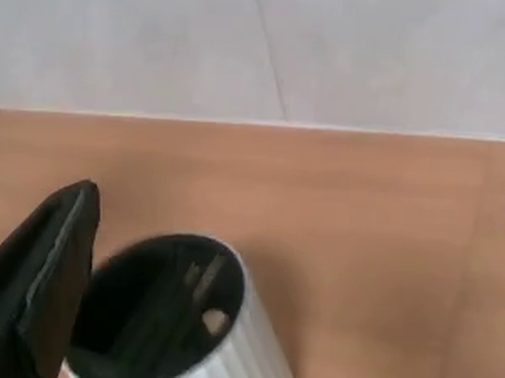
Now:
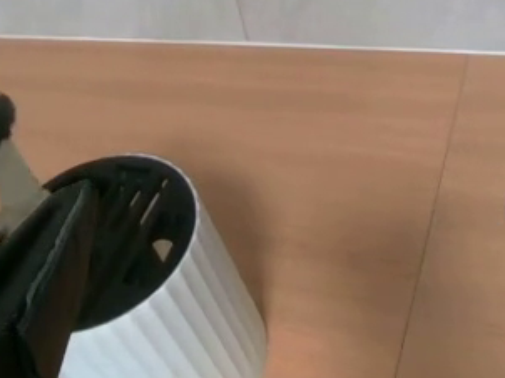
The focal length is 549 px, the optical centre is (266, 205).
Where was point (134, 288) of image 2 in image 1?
[190, 354]
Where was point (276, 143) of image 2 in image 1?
[312, 218]
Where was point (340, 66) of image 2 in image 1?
[372, 147]
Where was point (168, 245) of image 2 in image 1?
[219, 313]
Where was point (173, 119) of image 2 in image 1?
[215, 192]
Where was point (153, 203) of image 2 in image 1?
[205, 275]
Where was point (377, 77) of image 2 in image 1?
[407, 159]
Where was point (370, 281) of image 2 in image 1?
[400, 355]
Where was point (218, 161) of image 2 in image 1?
[256, 233]
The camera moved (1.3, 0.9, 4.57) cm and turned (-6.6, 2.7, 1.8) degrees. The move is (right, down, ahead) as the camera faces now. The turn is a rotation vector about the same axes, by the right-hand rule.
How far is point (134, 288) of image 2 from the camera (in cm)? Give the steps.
In image 1: (190, 354)
Lens distortion: small
Corrected for the turn = (190, 354) rotated by (6.6, -2.7, -1.8) degrees = (169, 291)
Shift in x = 169 - 134 = 35 px
Pixels from centre = 169 - 266 = -97 px
Depth = (focal length × move right - pixels from centre × move ahead) / shift = (549 × 1.3 - (-97) × 4.57) / 35 = (713.7 - (-443.29)) / 35 = 1156.99 / 35 = 33.1 cm
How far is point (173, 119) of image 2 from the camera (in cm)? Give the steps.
In image 1: (215, 192)
Lens distortion: small
Corrected for the turn = (215, 192) rotated by (6.6, -2.7, -1.8) degrees = (187, 130)
Shift in x = 187 - 173 = 14 px
Pixels from centre = 187 - 266 = -79 px
Depth = (focal length × move right - pixels from centre × move ahead) / shift = (549 × 1.3 - (-79) × 4.57) / 14 = (713.7 - (-361.03)) / 14 = 1074.73 / 14 = 76.8 cm
